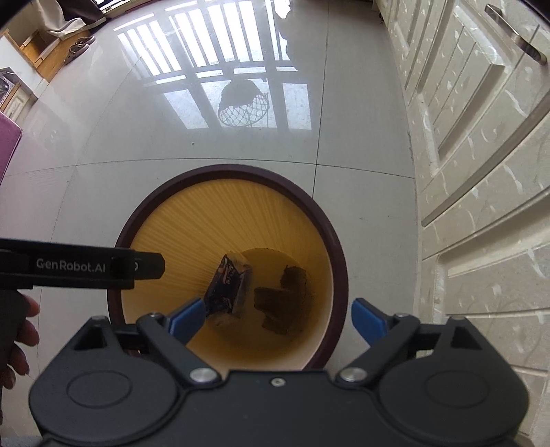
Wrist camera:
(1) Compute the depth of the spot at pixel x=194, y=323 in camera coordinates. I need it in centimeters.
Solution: Maybe 11.6 centimeters.
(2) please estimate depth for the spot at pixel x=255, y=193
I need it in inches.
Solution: Around 11.0 inches.
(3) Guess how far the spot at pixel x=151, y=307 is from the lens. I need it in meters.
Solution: I'd say 0.286 meters.
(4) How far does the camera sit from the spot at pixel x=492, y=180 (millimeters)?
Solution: Estimated at 197 millimeters.
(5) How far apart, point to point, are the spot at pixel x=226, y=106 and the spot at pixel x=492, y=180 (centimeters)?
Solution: About 64.3 centimeters apart.
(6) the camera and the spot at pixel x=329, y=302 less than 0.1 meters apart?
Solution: No
